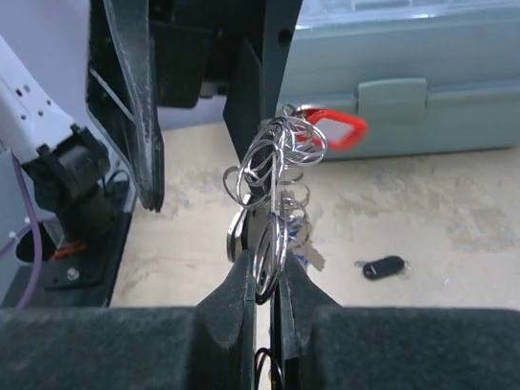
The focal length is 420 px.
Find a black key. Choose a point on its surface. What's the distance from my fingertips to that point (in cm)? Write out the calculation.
Where the fingertips would meet: pixel (268, 239), depth: about 14.8 cm
Black key: pixel (392, 264), depth: about 47.0 cm
Forward = object depth - fingertip depth = 47.0 - 14.8 = 32.2 cm
Right of the fingertips: about 13.6 cm
Down from the fingertips: about 8.6 cm
Straight-line distance = sqrt(forward^2 + right^2 + down^2) = sqrt(32.2^2 + 13.6^2 + 8.6^2) = 36.0 cm
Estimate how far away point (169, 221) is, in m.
0.580
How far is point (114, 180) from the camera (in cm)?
64.8
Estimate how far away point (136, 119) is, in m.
0.170
